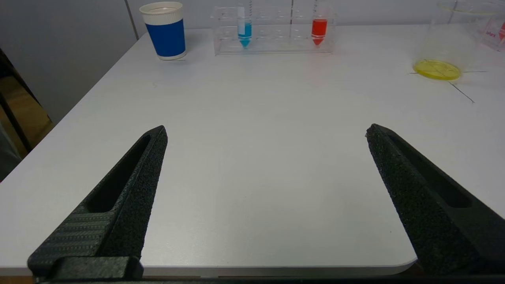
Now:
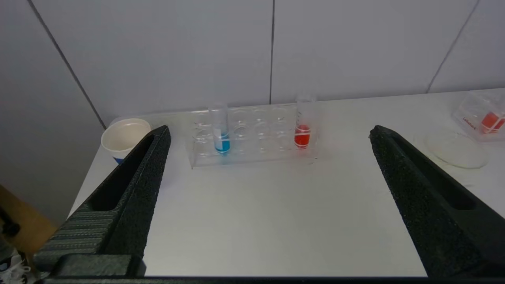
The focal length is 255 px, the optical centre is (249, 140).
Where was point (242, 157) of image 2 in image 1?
[262, 47]
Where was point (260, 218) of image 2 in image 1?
[276, 79]
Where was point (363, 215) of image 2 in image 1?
[378, 80]
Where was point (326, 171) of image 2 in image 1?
[343, 56]
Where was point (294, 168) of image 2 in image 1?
[312, 54]
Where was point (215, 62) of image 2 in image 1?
out of view
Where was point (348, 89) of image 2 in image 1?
[369, 8]
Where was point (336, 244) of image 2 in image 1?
[349, 95]
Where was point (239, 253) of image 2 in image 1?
[254, 96]
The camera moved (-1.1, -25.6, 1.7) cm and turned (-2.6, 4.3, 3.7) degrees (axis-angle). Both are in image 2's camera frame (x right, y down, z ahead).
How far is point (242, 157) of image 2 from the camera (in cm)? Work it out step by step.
In image 1: (262, 47)
Lens distortion: small
Corrected for the turn = (262, 47) rotated by (2.6, -4.3, -3.7) degrees = (236, 34)
Disparity in y = 34 − 157 = -123 px
Pixels from centre = 34 − 140 = -106 px
Depth = (focal length × move down − pixels from centre × move ahead) / disparity = (255 × (-25.6) − (-106) × 1.7) / (-123) = (-6528 − (-180.2)) / (-123) = -6347.8 / (-123) = 51.6 cm
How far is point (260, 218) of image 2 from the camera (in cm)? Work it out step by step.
In image 1: (276, 79)
Lens distortion: small
Corrected for the turn = (276, 79) rotated by (2.6, -4.3, -3.7) degrees = (253, 66)
Disparity in y = 66 − 218 = -152 px
Pixels from centre = 66 − 140 = -74 px
Depth = (focal length × move down − pixels from centre × move ahead) / disparity = (255 × (-25.6) − (-74) × 1.7) / (-152) = (-6528 − (-125.8)) / (-152) = -6402.2 / (-152) = 42.1 cm
